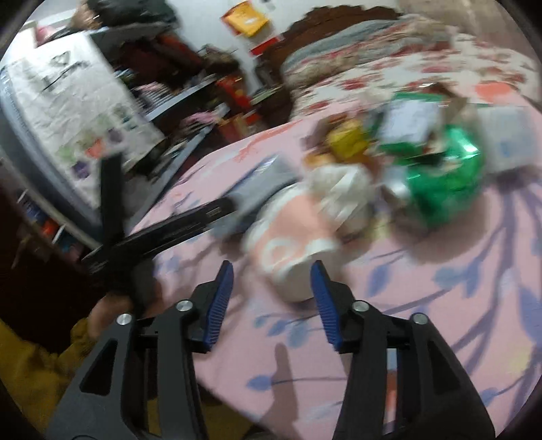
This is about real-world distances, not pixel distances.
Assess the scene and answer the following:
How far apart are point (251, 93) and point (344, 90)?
5.632ft

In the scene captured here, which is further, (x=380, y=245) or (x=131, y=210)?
(x=131, y=210)

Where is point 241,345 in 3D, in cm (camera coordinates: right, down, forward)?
(-2.7, 11.7, 16.3)

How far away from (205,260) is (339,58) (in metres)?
1.481

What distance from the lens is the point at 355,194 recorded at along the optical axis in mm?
154

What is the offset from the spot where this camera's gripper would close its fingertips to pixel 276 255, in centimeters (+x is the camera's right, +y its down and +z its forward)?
(0.3, -0.7, 3.3)

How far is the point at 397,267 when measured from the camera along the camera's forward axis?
0.454 feet

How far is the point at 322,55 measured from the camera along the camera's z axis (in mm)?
1274

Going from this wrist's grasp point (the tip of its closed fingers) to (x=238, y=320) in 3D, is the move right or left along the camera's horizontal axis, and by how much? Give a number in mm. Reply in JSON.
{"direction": "left", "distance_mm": 32}

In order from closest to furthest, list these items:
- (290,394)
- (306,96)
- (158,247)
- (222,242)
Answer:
1. (290,394)
2. (158,247)
3. (222,242)
4. (306,96)

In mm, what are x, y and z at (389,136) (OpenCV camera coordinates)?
(104, -72, 153)

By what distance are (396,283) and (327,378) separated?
86 mm

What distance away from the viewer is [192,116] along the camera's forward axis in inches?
59.32

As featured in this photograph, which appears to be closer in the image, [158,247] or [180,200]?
[158,247]

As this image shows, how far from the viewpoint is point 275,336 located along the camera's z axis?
155 mm

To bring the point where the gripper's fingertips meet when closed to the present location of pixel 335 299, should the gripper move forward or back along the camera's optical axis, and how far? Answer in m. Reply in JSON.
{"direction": "back", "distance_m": 0.050}

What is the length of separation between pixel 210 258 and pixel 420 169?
26.1 centimetres

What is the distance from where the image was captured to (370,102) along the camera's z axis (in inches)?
9.34

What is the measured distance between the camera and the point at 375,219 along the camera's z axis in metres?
0.179

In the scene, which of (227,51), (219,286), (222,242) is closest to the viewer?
(219,286)

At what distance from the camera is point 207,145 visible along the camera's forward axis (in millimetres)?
1645

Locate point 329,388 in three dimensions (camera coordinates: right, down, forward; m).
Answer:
(0.041, 0.118, 0.104)

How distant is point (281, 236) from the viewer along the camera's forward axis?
0.548 ft

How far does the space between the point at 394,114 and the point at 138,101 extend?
1.533m

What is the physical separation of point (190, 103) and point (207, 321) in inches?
78.75

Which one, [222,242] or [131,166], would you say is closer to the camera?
[222,242]

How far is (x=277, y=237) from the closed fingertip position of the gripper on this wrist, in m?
0.044
